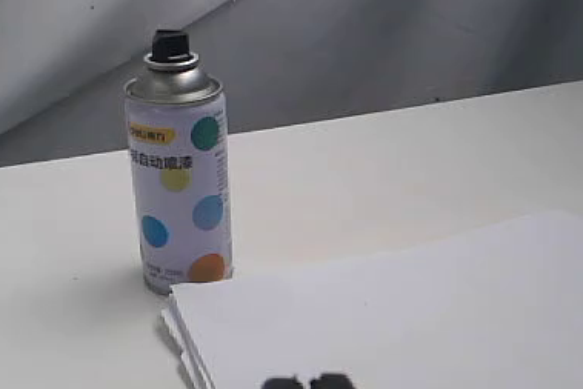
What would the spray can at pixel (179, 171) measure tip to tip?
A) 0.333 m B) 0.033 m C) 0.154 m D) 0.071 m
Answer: C
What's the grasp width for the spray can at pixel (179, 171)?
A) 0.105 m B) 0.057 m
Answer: B
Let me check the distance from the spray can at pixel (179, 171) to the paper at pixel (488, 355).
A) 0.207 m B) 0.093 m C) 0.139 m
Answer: A
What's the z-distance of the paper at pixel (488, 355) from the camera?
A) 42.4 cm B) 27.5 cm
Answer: A
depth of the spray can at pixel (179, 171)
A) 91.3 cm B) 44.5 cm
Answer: B
